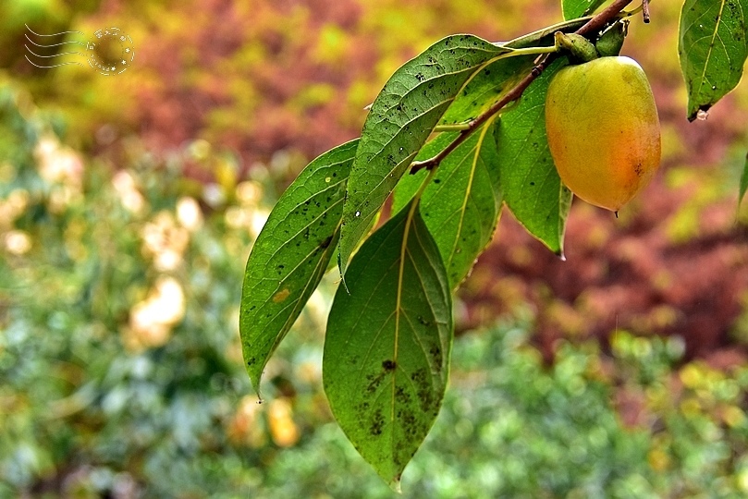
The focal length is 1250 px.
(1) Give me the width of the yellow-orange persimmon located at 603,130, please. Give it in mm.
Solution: 45 mm
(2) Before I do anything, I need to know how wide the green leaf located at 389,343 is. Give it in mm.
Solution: 56 mm
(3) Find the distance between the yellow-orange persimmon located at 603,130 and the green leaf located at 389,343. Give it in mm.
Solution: 137 mm
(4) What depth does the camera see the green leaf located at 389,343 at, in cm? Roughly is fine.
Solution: 56 cm
